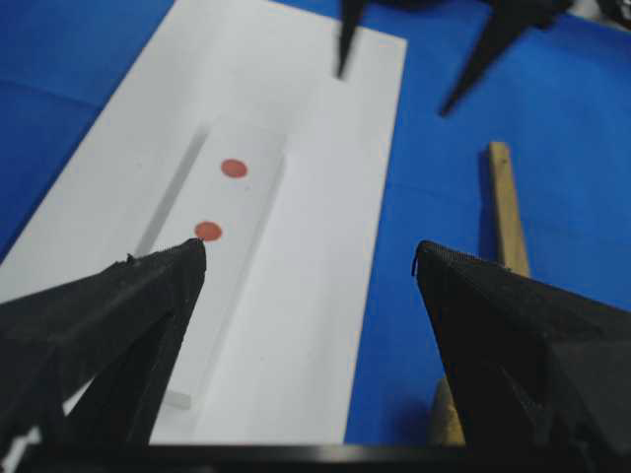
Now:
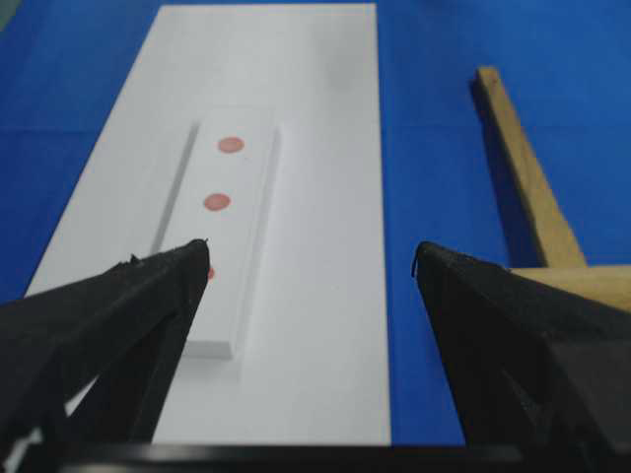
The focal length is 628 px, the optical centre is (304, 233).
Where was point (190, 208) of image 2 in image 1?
[180, 230]
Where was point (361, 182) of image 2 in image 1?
[354, 240]
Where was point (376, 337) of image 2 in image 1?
[337, 416]
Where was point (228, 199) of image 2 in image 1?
[220, 231]
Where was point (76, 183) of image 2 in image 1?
[63, 166]
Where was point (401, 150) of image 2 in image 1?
[400, 212]
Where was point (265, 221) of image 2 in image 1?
[252, 260]
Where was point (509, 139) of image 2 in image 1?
[506, 231]
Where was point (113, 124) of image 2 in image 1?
[115, 107]
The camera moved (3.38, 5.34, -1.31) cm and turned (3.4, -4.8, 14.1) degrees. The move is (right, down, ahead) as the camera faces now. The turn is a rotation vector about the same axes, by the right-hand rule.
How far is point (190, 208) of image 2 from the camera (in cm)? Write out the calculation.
Same point in image 1: (180, 230)
Lens distortion: small
Without the rotation = (180, 230) rotated by (-3.4, 4.8, -14.1) degrees = (241, 290)
Parallax in y = 290 − 208 = 82 px
Pixels from centre = 290 − 233 = 57 px
Depth = (focal length × move down − pixels from centre × move ahead) ÷ parallax = (628 × 5.34 − 57 × (-1.31)) ÷ 82 = (3353.52 − (-74.67)) ÷ 82 = 3428.19 ÷ 82 = 41.8 cm
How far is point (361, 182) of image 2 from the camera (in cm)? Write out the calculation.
Same point in image 1: (354, 240)
Lens distortion: small
Without the rotation = (354, 240) rotated by (-3.4, 4.8, -14.1) degrees = (412, 258)
Parallax in y = 258 − 182 = 76 px
Pixels from centre = 258 − 233 = 25 px
Depth = (focal length × move down − pixels from centre × move ahead) ÷ parallax = (628 × 5.34 − 25 × (-1.31)) ÷ 76 = (3353.52 − (-32.75)) ÷ 76 = 3386.27 ÷ 76 = 44.6 cm
